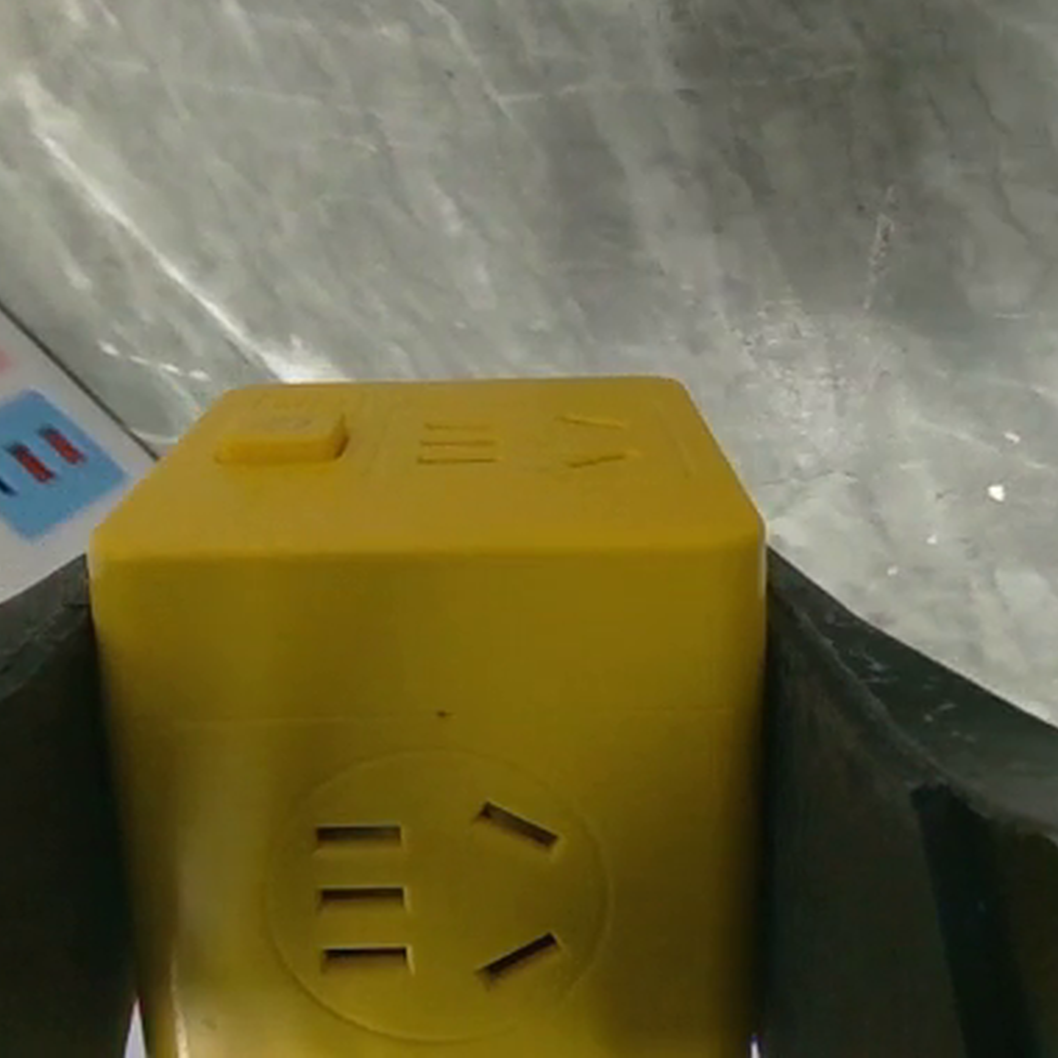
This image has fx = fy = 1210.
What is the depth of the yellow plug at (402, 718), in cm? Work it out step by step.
Physical size ≈ 5.5 cm
Opposite edges: (112, 718), (758, 718)
Size in pixels = 758 - 112 = 646 px
Distance from the camera = focal length * physical size / size in pixels = 1210 * 5.5 / 646 = 10.3 cm
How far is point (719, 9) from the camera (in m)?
0.188
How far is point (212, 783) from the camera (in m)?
0.103
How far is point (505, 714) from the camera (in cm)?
10.1
